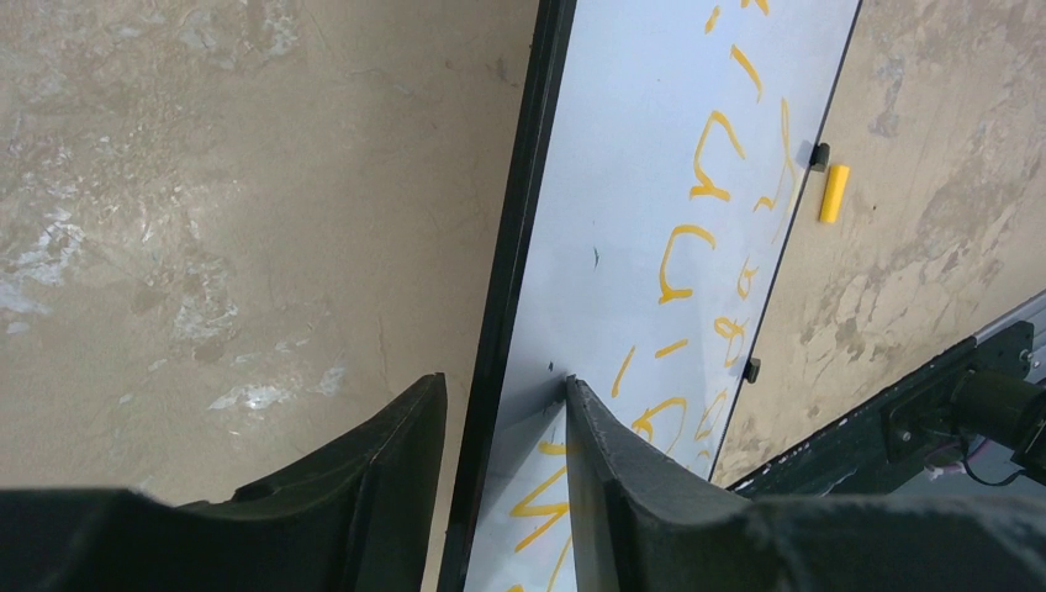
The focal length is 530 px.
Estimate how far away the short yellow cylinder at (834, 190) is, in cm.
37.7
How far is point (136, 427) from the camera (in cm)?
26.7
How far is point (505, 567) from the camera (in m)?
0.158
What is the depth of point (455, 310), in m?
0.310
